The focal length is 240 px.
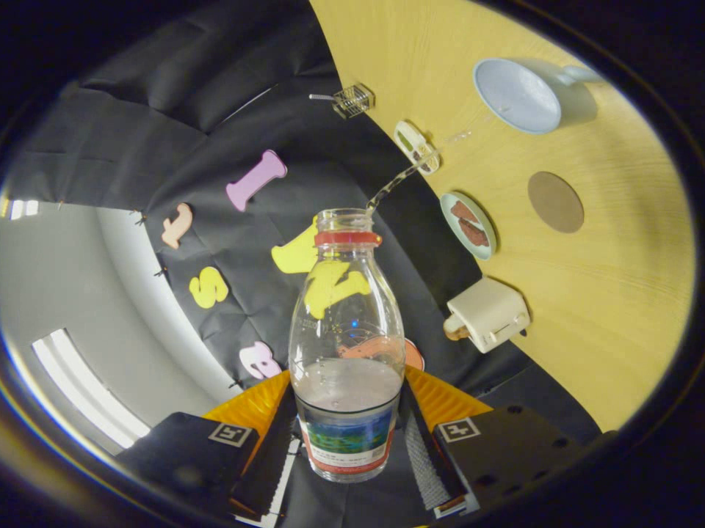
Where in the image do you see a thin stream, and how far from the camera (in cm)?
[399, 180], 75.3 cm

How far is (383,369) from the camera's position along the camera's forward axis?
99 mm

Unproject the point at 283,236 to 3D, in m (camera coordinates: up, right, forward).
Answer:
(0.124, -0.268, 0.901)

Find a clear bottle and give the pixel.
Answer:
[348,330]

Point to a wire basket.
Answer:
(352, 100)

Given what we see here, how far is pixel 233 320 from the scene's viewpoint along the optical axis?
1.044 m

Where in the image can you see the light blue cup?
(517, 95)

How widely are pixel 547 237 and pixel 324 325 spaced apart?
1.187ft

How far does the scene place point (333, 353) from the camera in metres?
0.097

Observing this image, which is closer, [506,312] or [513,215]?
[513,215]

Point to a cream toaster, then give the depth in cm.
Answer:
(487, 314), 48.6 cm

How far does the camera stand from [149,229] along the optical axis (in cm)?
107.4

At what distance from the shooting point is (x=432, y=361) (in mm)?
852

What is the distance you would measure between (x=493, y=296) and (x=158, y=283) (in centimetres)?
165.3

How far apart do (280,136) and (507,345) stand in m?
1.334

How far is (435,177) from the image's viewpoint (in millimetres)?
595

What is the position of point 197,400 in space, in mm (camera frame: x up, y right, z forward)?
(-1021, -1013, 1076)

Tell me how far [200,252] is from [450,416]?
1233mm

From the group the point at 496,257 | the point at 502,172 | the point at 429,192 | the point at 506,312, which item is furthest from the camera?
the point at 429,192

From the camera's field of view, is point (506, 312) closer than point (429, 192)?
Yes

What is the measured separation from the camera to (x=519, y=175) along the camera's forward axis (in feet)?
0.831

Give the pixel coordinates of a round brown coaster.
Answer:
(555, 202)

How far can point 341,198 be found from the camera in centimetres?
81.7
